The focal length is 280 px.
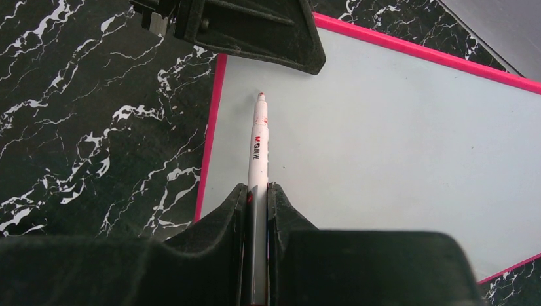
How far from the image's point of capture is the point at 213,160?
0.239 m

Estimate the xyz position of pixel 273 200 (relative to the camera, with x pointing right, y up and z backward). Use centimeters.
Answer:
(0.1, -2.0, -11.6)

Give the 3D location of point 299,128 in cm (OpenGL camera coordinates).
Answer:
(2.2, 1.8, -21.2)

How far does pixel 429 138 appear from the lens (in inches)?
8.52

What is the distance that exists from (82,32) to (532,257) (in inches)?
25.69

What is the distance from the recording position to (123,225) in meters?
0.364

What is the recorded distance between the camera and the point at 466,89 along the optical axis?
184 millimetres

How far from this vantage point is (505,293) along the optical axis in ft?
1.511

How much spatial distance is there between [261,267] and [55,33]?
438mm

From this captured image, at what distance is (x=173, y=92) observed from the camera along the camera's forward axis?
1.296ft

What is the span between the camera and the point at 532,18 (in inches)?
18.17

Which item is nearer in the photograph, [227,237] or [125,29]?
[227,237]

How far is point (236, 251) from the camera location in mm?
94

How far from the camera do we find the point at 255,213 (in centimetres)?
12.2

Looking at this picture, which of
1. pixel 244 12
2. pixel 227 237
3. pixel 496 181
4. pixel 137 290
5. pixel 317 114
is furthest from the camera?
pixel 496 181

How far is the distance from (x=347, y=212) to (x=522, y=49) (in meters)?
0.498

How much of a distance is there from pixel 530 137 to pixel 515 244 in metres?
0.190

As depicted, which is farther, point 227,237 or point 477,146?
point 477,146

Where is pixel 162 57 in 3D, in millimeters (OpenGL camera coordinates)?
(-151, 133, -398)

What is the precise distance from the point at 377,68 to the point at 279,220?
12.8cm

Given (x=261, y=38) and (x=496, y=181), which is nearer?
(x=261, y=38)

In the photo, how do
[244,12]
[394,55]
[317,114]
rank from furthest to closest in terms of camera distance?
[317,114] → [394,55] → [244,12]

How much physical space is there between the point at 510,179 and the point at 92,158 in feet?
1.509
